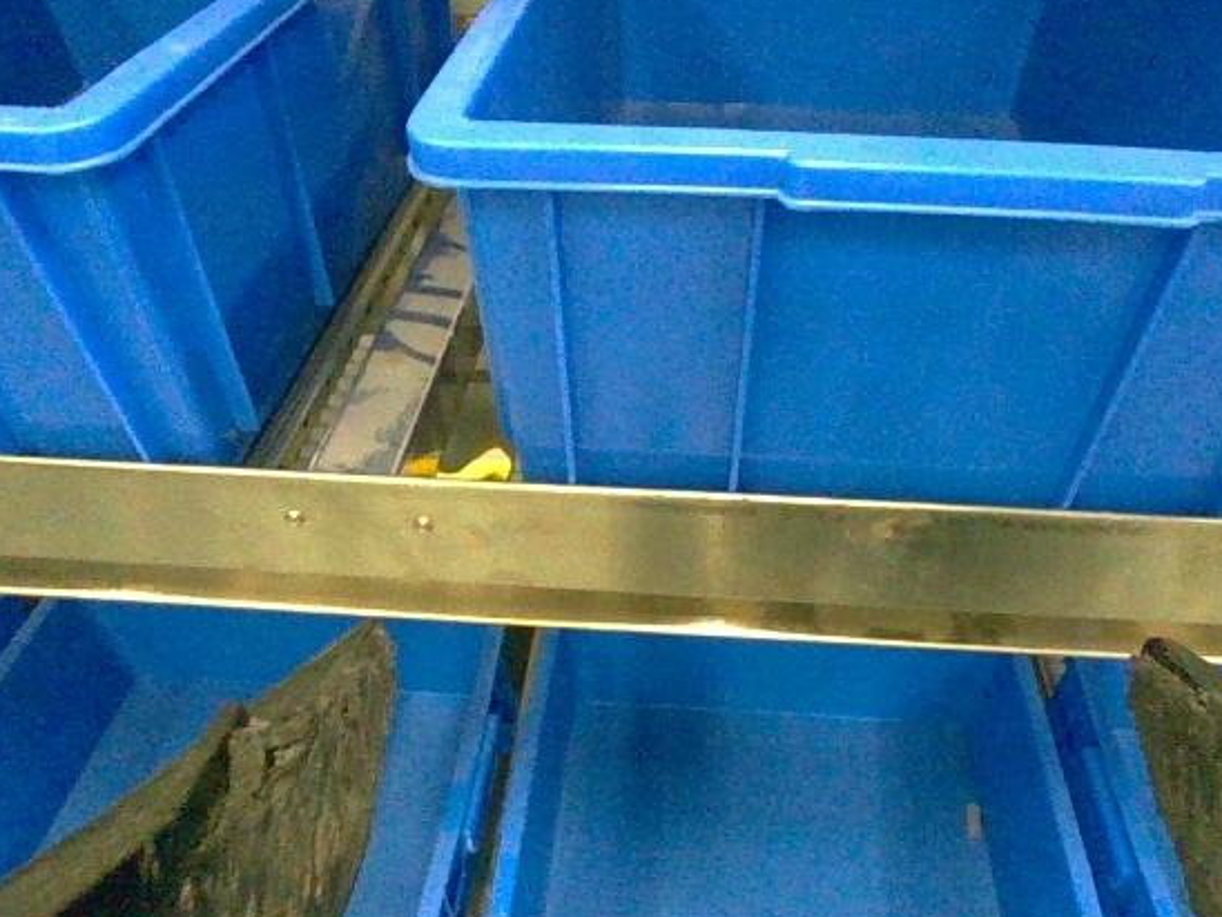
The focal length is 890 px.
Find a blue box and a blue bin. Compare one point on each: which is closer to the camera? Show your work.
Blue box: pixel (732, 811), depth ≈ 84.3 cm
Blue bin: pixel (188, 90), depth ≈ 32.1 cm
Compare the depths: 32.1 < 84.3
Answer: blue bin
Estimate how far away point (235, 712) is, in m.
0.083
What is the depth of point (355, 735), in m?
0.090
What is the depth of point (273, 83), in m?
0.395
